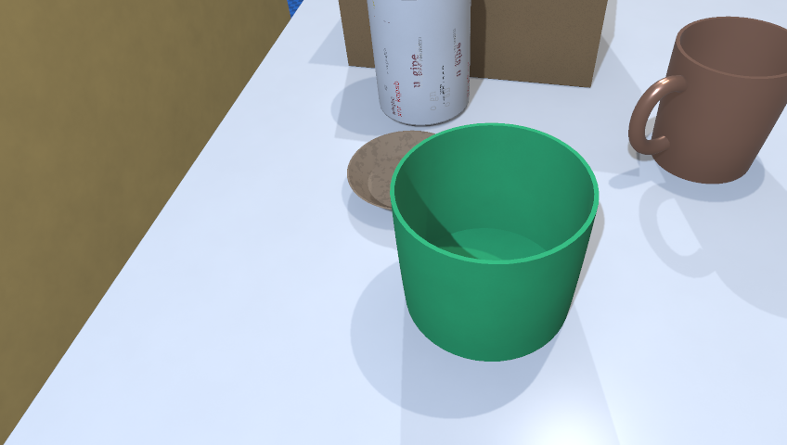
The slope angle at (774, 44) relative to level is 89 deg.
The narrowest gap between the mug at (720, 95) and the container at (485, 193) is 84 mm.
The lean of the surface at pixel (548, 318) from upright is 2 deg.
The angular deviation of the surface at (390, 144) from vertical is 46 deg.
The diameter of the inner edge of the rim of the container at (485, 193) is 95 mm.
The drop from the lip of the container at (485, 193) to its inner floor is 80 mm.
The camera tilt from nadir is 44 deg.
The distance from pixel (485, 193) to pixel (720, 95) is 147 mm.
